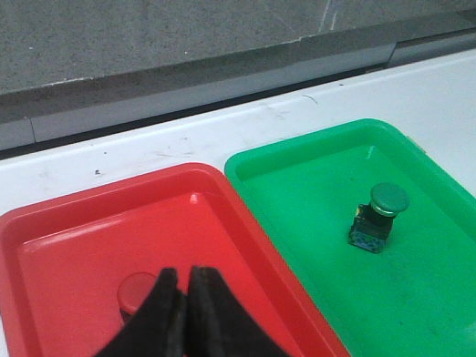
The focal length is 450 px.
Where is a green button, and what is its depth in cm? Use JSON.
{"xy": [389, 199], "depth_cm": 44.4}
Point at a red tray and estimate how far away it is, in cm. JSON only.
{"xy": [64, 252], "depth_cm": 46.2}
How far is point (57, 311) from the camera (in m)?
0.42
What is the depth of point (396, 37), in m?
0.69
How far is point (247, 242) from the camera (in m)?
0.47
